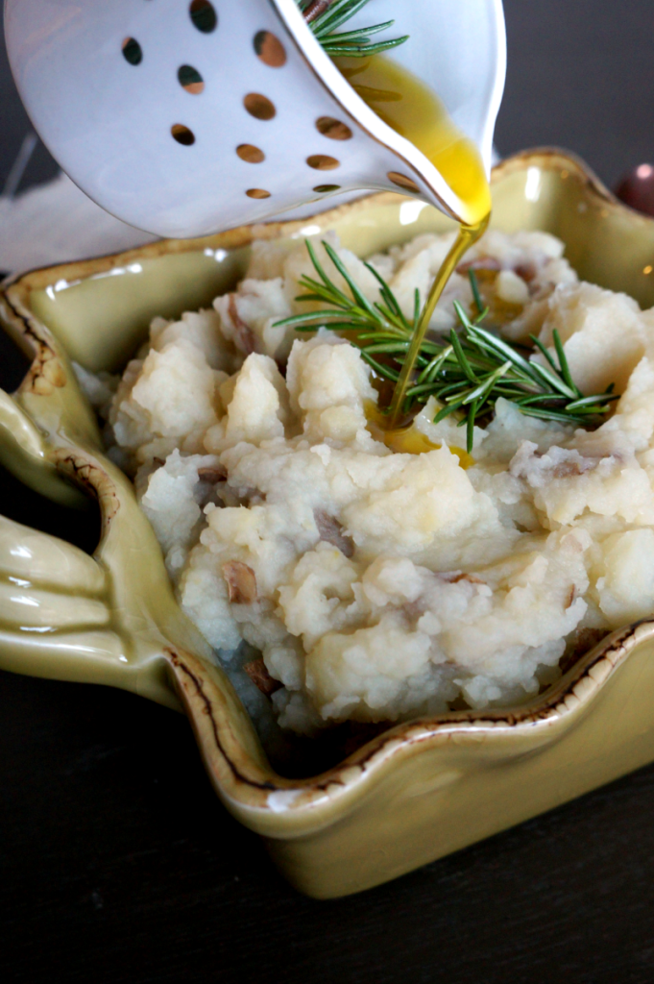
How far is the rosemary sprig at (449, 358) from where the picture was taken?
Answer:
approx. 373 mm
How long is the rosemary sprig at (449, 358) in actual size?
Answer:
approx. 90 mm
